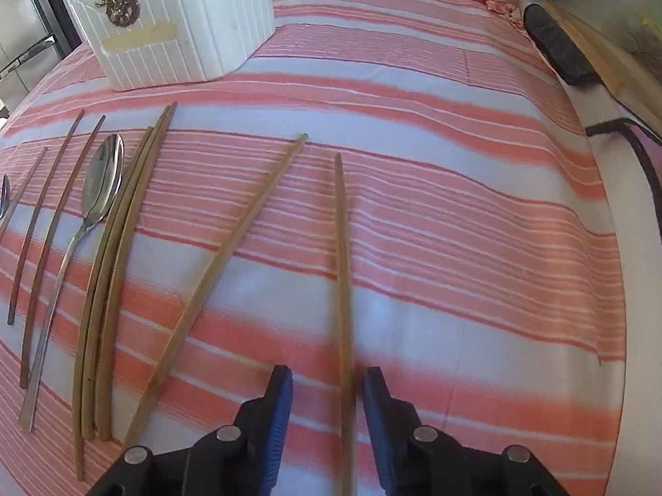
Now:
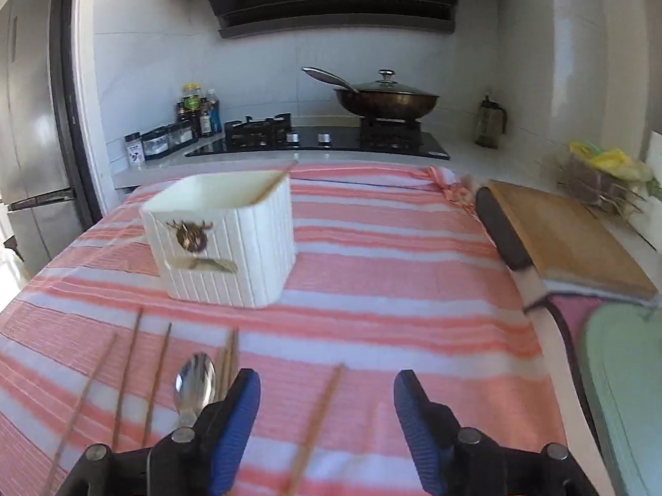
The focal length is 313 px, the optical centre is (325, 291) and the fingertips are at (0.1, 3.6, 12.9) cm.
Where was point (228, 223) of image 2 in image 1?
out of view
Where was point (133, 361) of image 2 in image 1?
[56, 170]
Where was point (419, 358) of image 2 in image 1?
[426, 142]
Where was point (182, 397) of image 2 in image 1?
[85, 193]
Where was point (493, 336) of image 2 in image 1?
[541, 146]
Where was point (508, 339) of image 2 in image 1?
[562, 161]
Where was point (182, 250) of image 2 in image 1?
[115, 27]
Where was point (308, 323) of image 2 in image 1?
[269, 89]
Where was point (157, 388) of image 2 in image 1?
[68, 192]
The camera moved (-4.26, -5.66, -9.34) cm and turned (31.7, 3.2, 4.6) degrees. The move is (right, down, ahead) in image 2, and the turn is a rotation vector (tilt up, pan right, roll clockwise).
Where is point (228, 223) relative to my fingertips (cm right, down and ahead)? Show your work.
Same point in image 1: out of view, so can't triangulate
Depth: about 28.7 cm
Right of the camera: about -9.4 cm
Down from the camera: about -6.6 cm
Offset = (right, down, depth) - fingertips = (-9.4, -6.6, 28.7) - (0.1, 3.6, 12.9) = (-9.5, -10.2, 15.8) cm
Between the fingers? no
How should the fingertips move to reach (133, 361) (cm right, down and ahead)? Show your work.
Same point in image 1: (56, 170)
Lens distortion: too large to triangulate
Depth: about 28.7 cm
Right of the camera: about -20.9 cm
Down from the camera: about 7.6 cm
Offset = (right, down, depth) - fingertips = (-20.9, 7.6, 28.7) - (0.1, 3.6, 12.9) = (-21.0, 4.0, 15.8) cm
Between the fingers? no
